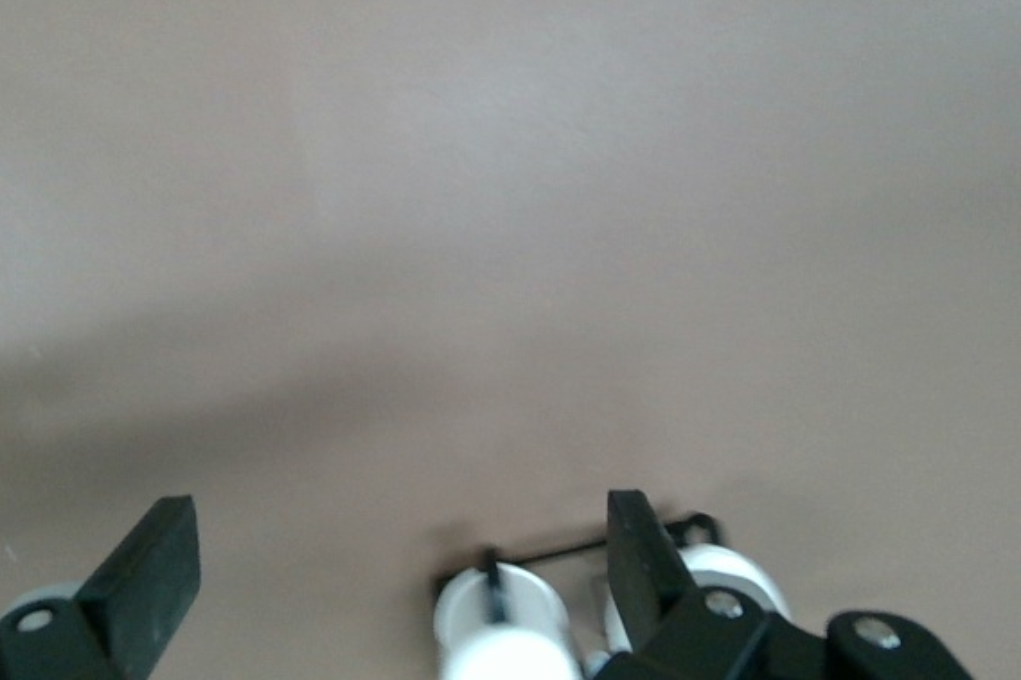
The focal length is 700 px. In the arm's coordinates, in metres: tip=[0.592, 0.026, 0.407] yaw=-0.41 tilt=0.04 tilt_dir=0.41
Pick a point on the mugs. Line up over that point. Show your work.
Mugs: at (500, 635)
Spot straight below the gripper: (418, 282)
Offset right in the picture ≈ 0.052 m
Offset up in the picture ≈ -0.216 m
Picture right, in the arm's axes = (cos(yaw), sin(yaw)) = (cos(-0.41), sin(-0.41)) = (0.917, -0.399)
Picture up, in the arm's axes = (-sin(yaw), cos(yaw)) = (0.399, 0.917)
Move = offset right × picture right + offset up × picture up = 0.052 × (0.917, -0.399) + (-0.216) × (0.399, 0.917) = (-0.038, -0.219) m
Goal = tip + move = (0.592, 0.026) + (-0.038, -0.219) = (0.554, -0.193) m
Distance to move = √((-0.038)² + (-0.219)²) = 0.222 m
Already lined up (within 0.02 m)? 0.222 ≥ 0.02, so no
